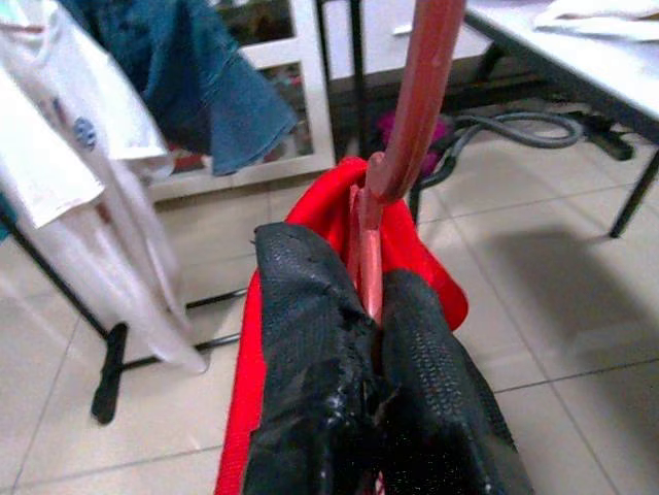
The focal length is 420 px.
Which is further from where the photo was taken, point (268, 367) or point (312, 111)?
point (312, 111)

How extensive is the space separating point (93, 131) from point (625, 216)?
49.30 inches

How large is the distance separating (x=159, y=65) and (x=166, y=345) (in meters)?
0.572

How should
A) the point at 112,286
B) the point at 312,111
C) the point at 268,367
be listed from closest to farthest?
1. the point at 268,367
2. the point at 112,286
3. the point at 312,111

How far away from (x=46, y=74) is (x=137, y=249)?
292mm

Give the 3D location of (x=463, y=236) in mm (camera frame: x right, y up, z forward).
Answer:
(411, 18, 1239)

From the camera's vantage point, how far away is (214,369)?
96.7 centimetres

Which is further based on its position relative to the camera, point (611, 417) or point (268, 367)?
point (611, 417)

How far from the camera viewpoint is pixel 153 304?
79.9 centimetres

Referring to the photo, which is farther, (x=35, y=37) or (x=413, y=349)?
(x=35, y=37)

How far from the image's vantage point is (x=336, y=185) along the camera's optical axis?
0.125 m

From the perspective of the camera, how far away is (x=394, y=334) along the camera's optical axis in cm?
7.1

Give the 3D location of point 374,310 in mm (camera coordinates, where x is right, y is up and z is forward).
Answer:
(9, -13, 82)

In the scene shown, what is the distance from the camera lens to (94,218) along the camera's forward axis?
0.649 m

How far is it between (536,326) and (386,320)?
1.032 metres

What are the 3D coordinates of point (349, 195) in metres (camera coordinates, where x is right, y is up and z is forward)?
(0.007, 0.014, 0.125)

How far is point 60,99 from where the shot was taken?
581 millimetres

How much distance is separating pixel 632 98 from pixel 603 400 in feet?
2.570

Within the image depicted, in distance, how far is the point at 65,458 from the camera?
0.857 metres

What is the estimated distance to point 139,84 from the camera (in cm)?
56.9

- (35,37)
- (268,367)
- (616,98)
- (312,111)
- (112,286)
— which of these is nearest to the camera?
(268,367)

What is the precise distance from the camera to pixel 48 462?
2.809 ft

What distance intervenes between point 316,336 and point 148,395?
101.9 cm
